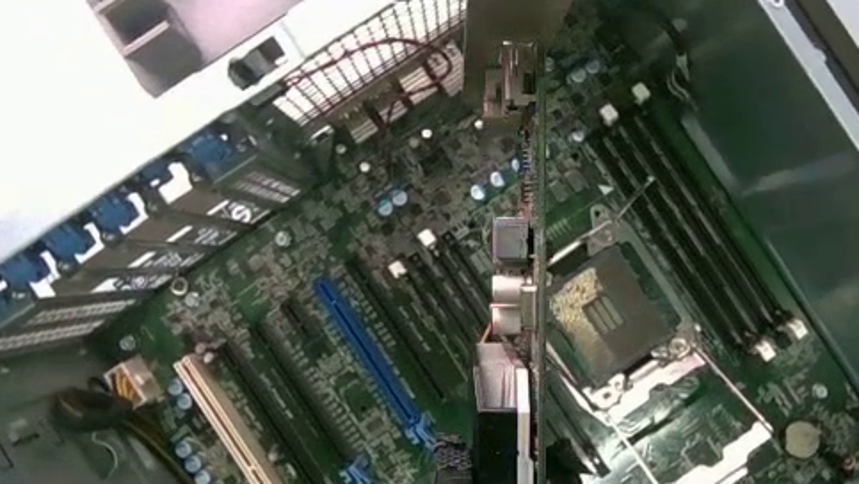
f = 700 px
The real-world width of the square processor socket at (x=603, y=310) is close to 4.7 cm.
